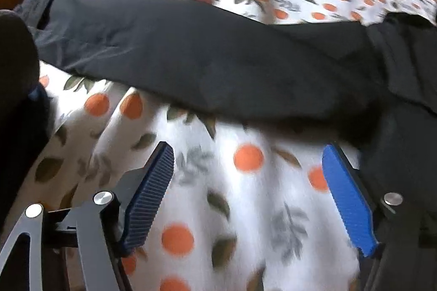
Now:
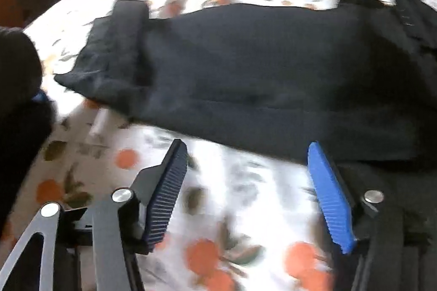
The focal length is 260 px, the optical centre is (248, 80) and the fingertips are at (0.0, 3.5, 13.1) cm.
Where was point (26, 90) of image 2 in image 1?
[20, 84]
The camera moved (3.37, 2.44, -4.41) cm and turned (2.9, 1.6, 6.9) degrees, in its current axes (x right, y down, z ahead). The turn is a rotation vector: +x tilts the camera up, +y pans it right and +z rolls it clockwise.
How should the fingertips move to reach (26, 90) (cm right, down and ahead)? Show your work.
In image 1: (20, 84)
Lens distortion: too large to triangulate
Depth ≈ 16.3 cm
Right of the camera ≈ -19.3 cm
Down from the camera ≈ 0.9 cm
Offset = (right, down, depth) − fingertips = (-19.3, 0.9, 16.3) − (0.0, 3.5, 13.1) = (-19.3, -2.6, 3.2) cm
Between the fingers? no
